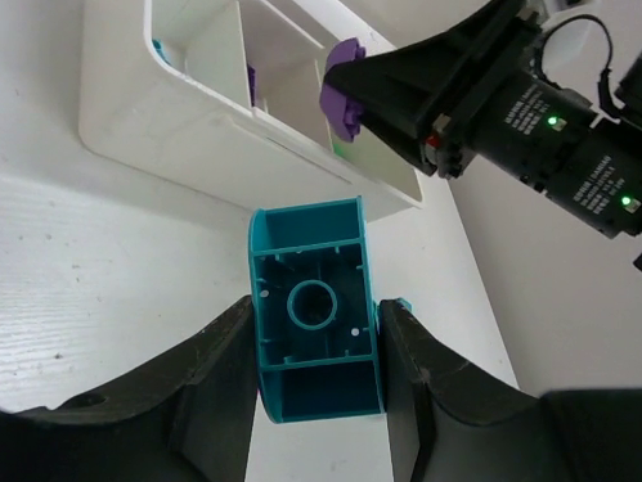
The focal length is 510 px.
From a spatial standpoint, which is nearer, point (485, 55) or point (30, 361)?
point (30, 361)

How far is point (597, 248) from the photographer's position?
27.77 inches

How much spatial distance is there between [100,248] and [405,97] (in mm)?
199

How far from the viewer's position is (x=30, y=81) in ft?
0.96

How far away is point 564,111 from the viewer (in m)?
0.28

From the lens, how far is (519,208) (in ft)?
2.56

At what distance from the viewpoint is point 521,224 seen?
0.78 m

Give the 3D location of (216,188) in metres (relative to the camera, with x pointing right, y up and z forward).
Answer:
(-0.073, 0.037, 0.359)

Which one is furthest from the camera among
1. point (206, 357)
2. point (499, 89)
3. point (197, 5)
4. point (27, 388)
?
point (197, 5)

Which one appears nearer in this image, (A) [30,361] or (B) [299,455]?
(A) [30,361]

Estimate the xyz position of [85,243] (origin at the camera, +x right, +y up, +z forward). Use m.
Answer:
(-0.128, -0.002, 0.281)

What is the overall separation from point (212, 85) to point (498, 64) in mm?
194

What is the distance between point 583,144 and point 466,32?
9.6 cm

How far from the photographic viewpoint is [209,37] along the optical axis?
1.243ft

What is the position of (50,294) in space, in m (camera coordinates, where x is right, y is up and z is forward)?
(-0.134, -0.027, 0.255)

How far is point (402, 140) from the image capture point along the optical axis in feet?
1.14

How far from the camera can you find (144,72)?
25.0 centimetres

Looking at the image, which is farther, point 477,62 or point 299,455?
point 299,455

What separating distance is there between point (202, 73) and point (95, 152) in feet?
0.36

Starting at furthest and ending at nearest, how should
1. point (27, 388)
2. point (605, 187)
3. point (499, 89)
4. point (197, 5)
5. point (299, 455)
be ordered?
1. point (197, 5)
2. point (299, 455)
3. point (499, 89)
4. point (605, 187)
5. point (27, 388)

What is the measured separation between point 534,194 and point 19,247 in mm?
709

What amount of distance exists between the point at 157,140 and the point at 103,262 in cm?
7.6

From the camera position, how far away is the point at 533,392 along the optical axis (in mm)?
740
